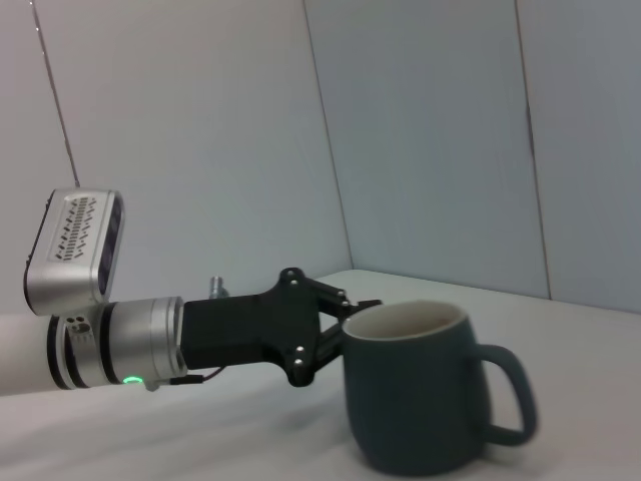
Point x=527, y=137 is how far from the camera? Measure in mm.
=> 649 millimetres
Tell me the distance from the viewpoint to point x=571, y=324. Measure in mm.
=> 594 millimetres
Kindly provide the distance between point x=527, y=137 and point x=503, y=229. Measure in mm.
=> 115 millimetres
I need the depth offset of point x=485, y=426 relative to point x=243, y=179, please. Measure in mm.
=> -554 millimetres
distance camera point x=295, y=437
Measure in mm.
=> 452 millimetres
